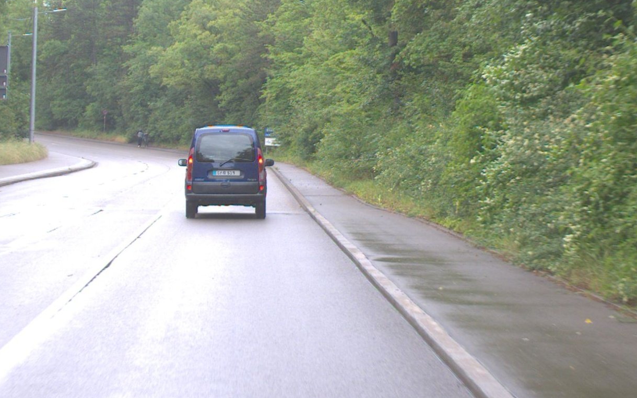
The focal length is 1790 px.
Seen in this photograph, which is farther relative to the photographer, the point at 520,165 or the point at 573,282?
the point at 520,165

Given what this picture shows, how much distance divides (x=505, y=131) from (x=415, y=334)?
470 inches

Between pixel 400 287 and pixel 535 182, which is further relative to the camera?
pixel 535 182

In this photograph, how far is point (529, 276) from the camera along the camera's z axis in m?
18.9

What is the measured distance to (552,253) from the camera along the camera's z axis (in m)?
18.9

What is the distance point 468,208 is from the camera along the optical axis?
31.5 m

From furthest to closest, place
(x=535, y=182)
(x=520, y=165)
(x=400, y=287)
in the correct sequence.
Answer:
(x=520, y=165)
(x=535, y=182)
(x=400, y=287)

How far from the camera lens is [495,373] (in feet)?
36.1

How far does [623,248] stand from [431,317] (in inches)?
144

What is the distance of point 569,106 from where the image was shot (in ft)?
73.4

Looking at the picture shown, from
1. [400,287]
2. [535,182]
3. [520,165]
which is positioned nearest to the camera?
[400,287]

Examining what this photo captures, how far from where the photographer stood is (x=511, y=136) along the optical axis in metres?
25.6

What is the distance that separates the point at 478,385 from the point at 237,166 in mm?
23659

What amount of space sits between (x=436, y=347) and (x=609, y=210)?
496 centimetres

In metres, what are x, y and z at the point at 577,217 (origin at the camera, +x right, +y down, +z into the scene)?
(2.73, 0.19, 18.92)

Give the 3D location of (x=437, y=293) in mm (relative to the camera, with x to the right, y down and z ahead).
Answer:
(1093, 867, 16526)

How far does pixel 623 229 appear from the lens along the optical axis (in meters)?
16.9

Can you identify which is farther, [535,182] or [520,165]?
[520,165]

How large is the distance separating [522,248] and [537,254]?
137cm

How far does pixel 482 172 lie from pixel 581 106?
447cm

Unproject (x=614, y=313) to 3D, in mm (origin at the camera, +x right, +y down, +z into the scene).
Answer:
(2476, 950, 15065)

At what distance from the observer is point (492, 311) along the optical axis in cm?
1482

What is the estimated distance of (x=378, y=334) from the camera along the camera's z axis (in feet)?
45.7
